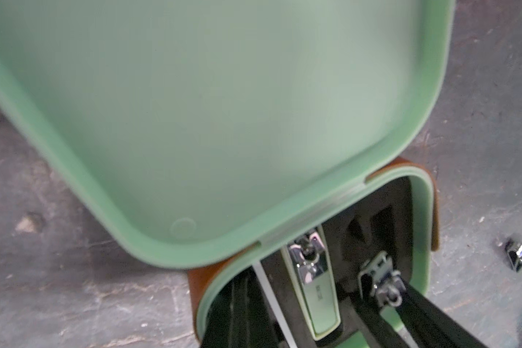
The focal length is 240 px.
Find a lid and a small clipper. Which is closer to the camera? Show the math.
Lid: at (215, 75), depth ≈ 6.7 cm
Small clipper: at (305, 254), depth ≈ 10.2 cm
Compare the depths: 6.7 < 10.2
Closer: lid
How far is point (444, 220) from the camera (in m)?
0.15
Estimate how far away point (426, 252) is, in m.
0.12
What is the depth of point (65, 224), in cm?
7.7
